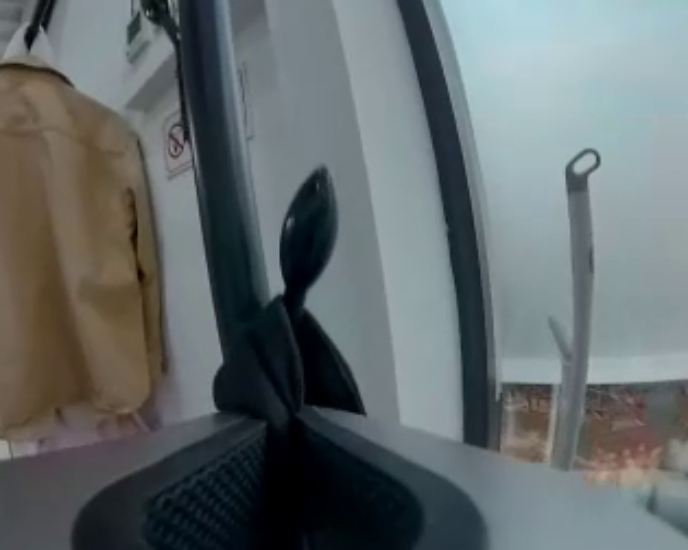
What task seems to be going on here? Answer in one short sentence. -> The task isn't clear, but it may involve the tan jacket hanging up on the left.
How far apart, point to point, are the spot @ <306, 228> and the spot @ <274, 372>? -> 5.0 cm.
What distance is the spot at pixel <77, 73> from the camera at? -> 74.3 cm.
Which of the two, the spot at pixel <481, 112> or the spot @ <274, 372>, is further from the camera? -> The spot at pixel <481, 112>.
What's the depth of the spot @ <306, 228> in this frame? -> 11.3 cm.
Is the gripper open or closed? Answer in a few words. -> Closed or nearly closed
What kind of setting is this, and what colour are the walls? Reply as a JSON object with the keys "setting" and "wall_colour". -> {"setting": "indoor room", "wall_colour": "white"}
